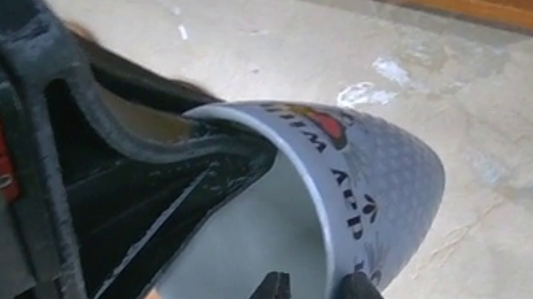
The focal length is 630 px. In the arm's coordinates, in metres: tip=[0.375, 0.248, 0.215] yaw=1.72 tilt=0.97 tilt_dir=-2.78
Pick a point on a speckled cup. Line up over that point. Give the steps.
Speckled cup: pixel (347, 200)
Spot straight below the gripper: (428, 260)
Error right in the picture ~ 0.007 m (measured parallel to the ground, though from here the point appears left of the landing spot)
Error up in the picture ~ 0.019 m
Picture right, in the arm's axes = (cos(yaw), sin(yaw)) = (cos(1.72), sin(1.72)) = (-0.149, 0.989)
Picture up, in the arm's axes = (-sin(yaw), cos(yaw)) = (-0.989, -0.149)
Move = error right * picture right + error up * picture up = 0.007 * (-0.149, 0.989) + 0.019 * (-0.989, -0.149) = (-0.020, 0.004) m
Target = tip + move = (0.375, 0.248) + (-0.020, 0.004) = (0.355, 0.252) m
Distance to move = sqrt((-0.020)**2 + 0.004**2) = 0.02040 m
Lined up already (within 0.02 m)? 0.02040 >= 0.02, so no
